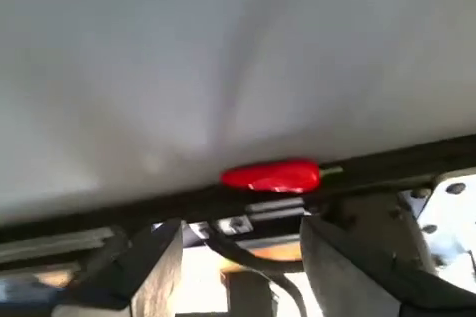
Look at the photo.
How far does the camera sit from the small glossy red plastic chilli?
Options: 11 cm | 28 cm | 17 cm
17 cm
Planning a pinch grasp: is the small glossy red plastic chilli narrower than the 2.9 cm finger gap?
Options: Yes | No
Yes
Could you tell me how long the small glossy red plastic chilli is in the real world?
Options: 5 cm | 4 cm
5 cm
